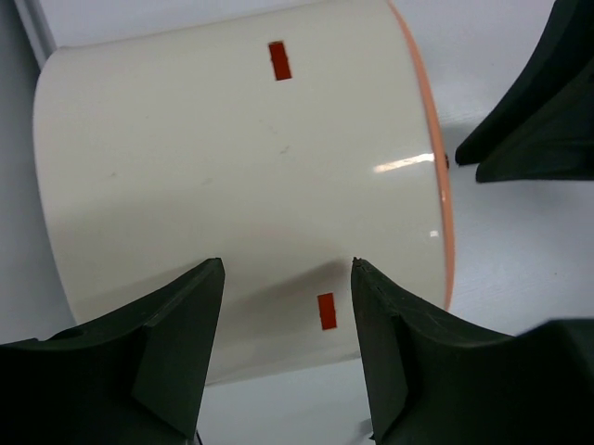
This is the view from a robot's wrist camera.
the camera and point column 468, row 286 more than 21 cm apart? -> Yes
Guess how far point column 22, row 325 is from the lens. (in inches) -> Along the camera's viewing axis, point column 22, row 325 is 13.3 in out.
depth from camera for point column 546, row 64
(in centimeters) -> The range from the camera to point column 546, row 64 is 23.1 cm.
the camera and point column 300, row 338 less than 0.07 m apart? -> No
